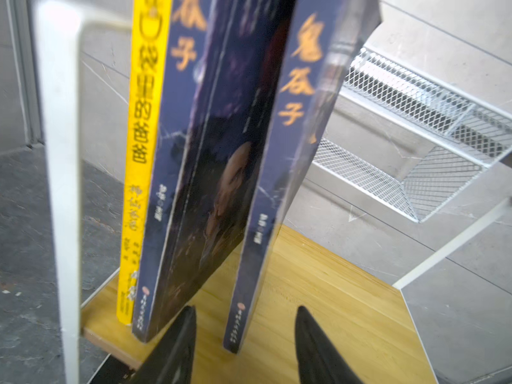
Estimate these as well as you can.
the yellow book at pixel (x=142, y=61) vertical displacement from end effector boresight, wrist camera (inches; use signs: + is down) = -3.6
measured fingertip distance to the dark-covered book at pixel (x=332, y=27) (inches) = 4.1
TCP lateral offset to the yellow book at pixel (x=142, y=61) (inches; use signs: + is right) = -1.1
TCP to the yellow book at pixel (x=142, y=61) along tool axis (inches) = 0.5
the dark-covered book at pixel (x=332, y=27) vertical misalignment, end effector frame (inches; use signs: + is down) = -3.9
